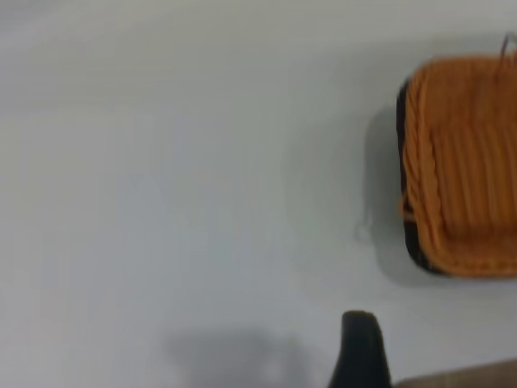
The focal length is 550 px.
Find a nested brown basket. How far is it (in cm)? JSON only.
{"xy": [495, 162], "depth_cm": 57.4}
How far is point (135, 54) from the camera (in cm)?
64.4
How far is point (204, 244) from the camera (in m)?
0.59
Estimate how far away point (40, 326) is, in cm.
55.4
